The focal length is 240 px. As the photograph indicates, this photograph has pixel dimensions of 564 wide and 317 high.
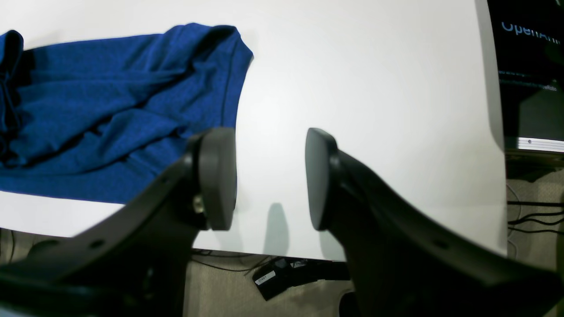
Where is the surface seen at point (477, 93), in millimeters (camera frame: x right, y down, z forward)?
(197, -65, 241)

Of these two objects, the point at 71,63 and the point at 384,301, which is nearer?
the point at 384,301

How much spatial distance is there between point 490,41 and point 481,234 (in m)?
0.20

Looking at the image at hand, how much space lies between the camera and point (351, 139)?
0.24 metres

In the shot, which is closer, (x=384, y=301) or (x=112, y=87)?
(x=384, y=301)

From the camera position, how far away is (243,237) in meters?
0.24

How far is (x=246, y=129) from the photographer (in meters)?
0.25

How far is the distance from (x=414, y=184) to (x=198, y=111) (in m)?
0.23

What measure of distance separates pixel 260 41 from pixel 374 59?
12.1 centimetres

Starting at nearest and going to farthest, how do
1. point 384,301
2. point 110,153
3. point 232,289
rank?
1. point 384,301
2. point 110,153
3. point 232,289

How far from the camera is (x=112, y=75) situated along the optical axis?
25.1 cm

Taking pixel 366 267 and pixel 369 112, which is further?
pixel 369 112

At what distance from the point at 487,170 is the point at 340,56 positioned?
0.18 metres

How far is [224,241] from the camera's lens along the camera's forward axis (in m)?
0.24

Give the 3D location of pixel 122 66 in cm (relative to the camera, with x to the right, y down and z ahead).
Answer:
(-16.8, -9.8, 25.3)

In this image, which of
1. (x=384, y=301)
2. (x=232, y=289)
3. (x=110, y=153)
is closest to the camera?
(x=384, y=301)

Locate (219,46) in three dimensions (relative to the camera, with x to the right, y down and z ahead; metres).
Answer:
(-0.063, -0.114, 0.243)

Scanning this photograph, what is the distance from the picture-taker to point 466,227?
22.6 cm

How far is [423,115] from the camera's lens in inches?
9.48

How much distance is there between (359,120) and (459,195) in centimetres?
11.9

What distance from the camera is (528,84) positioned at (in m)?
0.24

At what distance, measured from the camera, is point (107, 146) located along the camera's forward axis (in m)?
0.24

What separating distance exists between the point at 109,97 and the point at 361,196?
0.882ft
